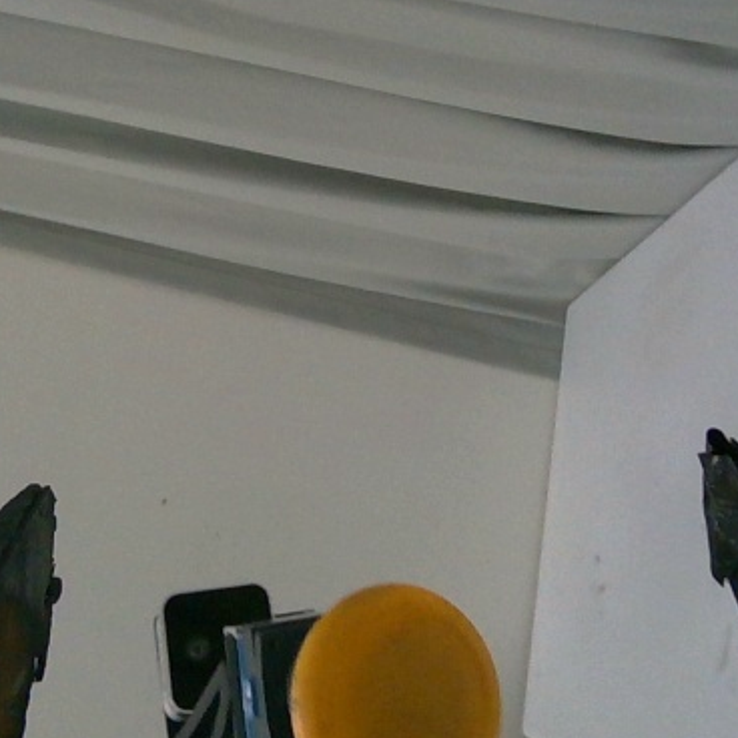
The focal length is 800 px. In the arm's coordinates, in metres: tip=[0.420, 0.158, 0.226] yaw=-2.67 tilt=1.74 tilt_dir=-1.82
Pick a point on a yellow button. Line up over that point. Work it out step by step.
Yellow button: at (396, 694)
Spot straight below the gripper: right of the image
Offset right in the image ≈ -0.029 m
Offset up in the image ≈ 0.035 m
Image right, in the arm's axes = (cos(yaw), sin(yaw)) = (cos(-2.67), sin(-2.67)) = (-0.891, -0.454)
Image up, in the arm's axes = (-sin(yaw), cos(yaw)) = (0.454, -0.891)
Move = offset right × image right + offset up × image up = -0.029 × (-0.891, -0.454) + 0.035 × (0.454, -0.891) = (0.042, -0.018) m
Target = tip + move = (0.420, 0.158) + (0.042, -0.018) = (0.462, 0.140) m
Length of the move = √(0.042² + (-0.018)²) = 0.046 m
Already lined up (within 0.02 m)? 0.046 ≥ 0.02, so no
